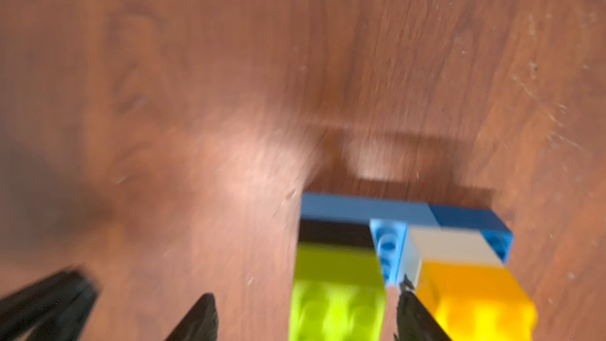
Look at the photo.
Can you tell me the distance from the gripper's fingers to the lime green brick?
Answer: About 1.0 centimetres.
